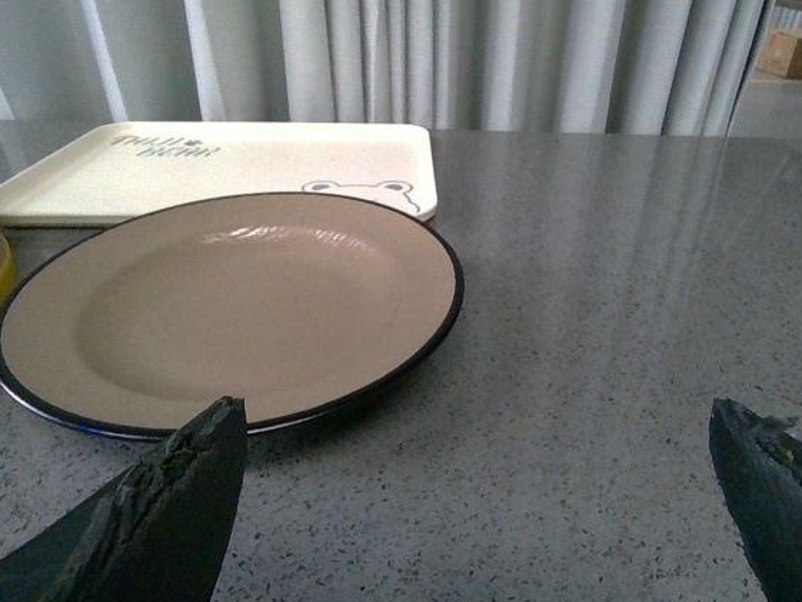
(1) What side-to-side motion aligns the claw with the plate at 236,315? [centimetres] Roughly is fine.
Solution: 11 centimetres to the left.
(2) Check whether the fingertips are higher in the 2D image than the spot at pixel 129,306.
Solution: No.
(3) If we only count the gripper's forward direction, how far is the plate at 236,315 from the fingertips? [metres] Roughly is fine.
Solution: 0.19 metres.
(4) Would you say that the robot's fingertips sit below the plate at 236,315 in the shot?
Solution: Yes.
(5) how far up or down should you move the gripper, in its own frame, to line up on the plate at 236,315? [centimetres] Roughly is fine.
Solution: 11 centimetres down.
